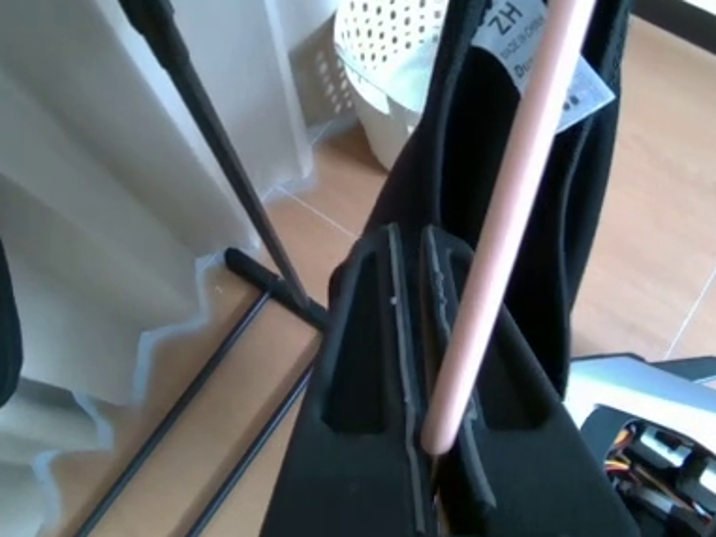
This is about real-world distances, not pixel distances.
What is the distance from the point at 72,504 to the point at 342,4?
3.404 feet

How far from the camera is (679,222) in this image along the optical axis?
1.246 m

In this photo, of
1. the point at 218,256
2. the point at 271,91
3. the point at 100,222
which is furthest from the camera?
the point at 218,256

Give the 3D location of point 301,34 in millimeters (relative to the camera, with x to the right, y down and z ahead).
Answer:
(-95, -391, 1017)

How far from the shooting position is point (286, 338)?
3.943 ft

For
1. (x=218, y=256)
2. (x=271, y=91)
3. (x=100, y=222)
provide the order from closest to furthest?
(x=100, y=222)
(x=271, y=91)
(x=218, y=256)

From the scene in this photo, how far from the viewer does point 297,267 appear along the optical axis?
1.274 m

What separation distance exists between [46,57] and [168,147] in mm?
263

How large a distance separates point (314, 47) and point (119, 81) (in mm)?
466

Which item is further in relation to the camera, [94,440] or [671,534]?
[94,440]

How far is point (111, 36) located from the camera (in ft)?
2.137

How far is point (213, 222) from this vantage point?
44.06 inches

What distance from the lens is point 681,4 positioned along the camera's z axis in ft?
4.401

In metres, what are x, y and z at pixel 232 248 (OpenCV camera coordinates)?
(-0.259, -0.040, 1.246)

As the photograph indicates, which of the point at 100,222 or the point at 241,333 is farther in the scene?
the point at 241,333

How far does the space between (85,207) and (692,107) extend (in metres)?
1.270

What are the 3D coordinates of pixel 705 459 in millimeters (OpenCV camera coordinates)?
(514, 283, 884)

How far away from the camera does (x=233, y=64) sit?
87.9 centimetres

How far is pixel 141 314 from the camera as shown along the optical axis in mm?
1083

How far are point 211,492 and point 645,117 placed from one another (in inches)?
47.53

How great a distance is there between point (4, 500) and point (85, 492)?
13.5 centimetres

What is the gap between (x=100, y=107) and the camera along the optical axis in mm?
712

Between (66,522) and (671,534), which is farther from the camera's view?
(66,522)
